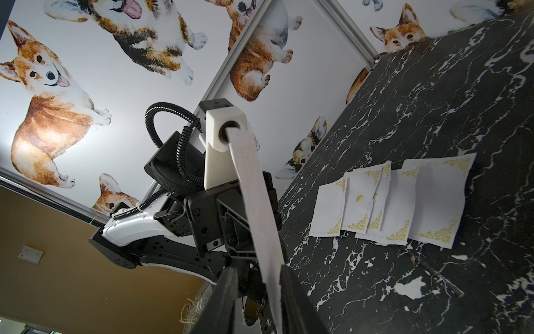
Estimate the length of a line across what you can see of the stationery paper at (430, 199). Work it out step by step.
True size ≈ 14.1 cm
Edges: (421, 241), (439, 158)
Size in pixels = √((439 - 421)² + (241 - 158)²) = 85 px
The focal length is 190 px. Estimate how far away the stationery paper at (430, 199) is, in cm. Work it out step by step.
Distance = focal length · true size / size in pixels = 190 · 14.1 / 85 = 31.5 cm
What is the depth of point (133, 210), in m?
0.35
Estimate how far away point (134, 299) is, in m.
0.86
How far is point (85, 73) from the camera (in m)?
0.58
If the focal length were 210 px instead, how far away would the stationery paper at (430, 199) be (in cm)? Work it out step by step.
Distance = focal length · true size / size in pixels = 210 · 14.1 / 85 = 34.8 cm
